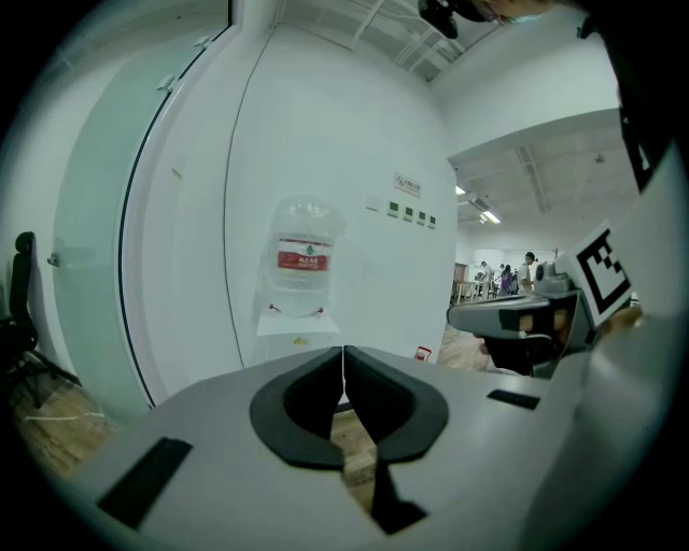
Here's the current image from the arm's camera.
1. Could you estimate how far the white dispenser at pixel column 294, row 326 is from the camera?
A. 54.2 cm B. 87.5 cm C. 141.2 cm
A
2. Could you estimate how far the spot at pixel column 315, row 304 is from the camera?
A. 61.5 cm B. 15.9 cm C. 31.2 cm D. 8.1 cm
A
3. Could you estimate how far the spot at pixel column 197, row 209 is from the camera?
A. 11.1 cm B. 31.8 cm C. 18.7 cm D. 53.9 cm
D
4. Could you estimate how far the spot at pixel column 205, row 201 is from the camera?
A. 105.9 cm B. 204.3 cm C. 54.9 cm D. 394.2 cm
C
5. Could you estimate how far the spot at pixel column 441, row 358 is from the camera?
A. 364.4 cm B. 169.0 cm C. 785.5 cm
B
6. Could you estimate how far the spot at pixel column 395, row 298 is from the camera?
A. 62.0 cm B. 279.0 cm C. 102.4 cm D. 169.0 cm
C
